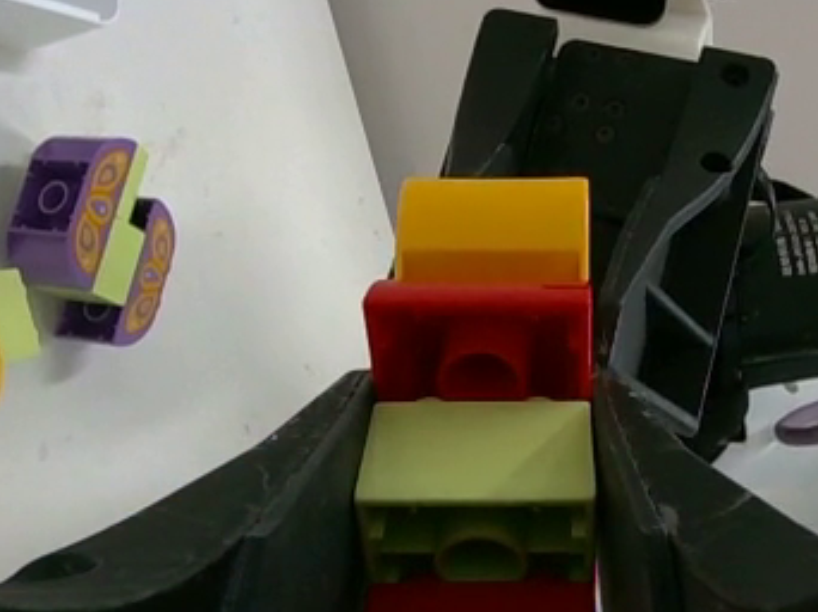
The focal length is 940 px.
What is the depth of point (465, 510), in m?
0.130
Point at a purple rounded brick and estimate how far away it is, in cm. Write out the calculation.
Position in the image: (77, 175)
Opposite edges: (42, 282), (90, 139)
Span in the image = √((90 - 42)² + (282 - 139)²) = 151 px
Real span ≈ 5.7 cm
Distance from the camera = focal length × real span / span in the image = 940 × 5.7 / 151 = 35.5 cm
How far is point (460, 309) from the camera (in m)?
0.131
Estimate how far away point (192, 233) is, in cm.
49.7
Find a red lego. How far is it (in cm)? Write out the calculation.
Position in the image: (453, 343)
Opposite edges: (369, 340), (591, 340)
Span in the image = 591 - 369 = 222 px
Real span ≈ 3.2 cm
Distance from the camera = focal length × real span / span in the image = 940 × 3.2 / 222 = 13.5 cm
